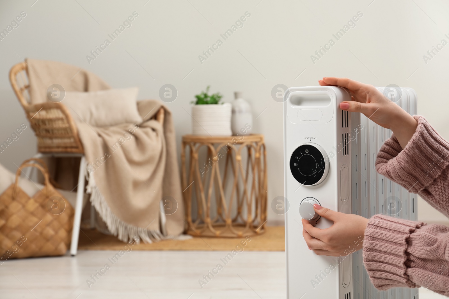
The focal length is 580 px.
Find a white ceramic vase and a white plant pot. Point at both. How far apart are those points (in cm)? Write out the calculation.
White ceramic vase: at (241, 116), depth: about 253.6 cm
White plant pot: at (211, 119), depth: about 247.6 cm
Gap in the image plane: about 13.0 cm
Depth gap = 253.6 - 247.6 = 6.0 cm
Straight-line distance = sqrt(gap in the image plane^2 + depth gap^2) = sqrt(13.0^2 + 6.0^2) = 14.3 cm
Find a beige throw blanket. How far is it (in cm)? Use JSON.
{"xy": [123, 160], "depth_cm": 228.9}
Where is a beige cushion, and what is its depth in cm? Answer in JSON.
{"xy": [104, 106], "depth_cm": 245.3}
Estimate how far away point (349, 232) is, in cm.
133.7
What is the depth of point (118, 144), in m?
2.292
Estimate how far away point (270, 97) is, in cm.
266.7
